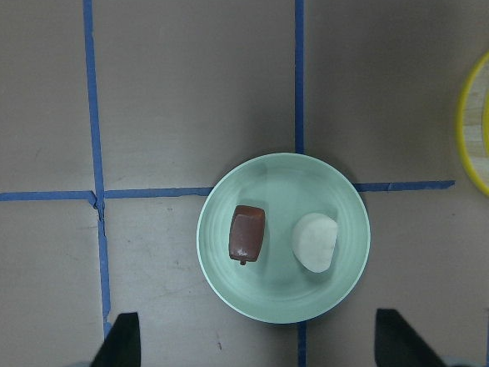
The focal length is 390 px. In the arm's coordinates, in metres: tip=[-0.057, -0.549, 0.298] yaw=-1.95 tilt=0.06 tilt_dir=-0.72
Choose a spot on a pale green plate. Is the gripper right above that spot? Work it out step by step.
Pale green plate: at (273, 289)
Where the gripper would land: (233, 222)
Error right in the picture ~ 0.049 m
Error up in the picture ~ -0.090 m
Picture right, in the arm's axes = (cos(yaw), sin(yaw)) = (cos(-1.95), sin(-1.95)) = (-0.370, -0.929)
Picture up, in the arm's axes = (-sin(yaw), cos(yaw)) = (0.929, -0.370)
Move = error right * picture right + error up * picture up = 0.049 * (-0.370, -0.929) + (-0.090) * (0.929, -0.370) = (-0.102, -0.012) m
New position = tip + move = (-0.057, -0.549) + (-0.102, -0.012) = (-0.159, -0.561) m
Distance to move = sqrt((-0.102)**2 + (-0.012)**2) = 0.103 m
Lined up (within 0.02 m)? 0.103 >= 0.02, so no
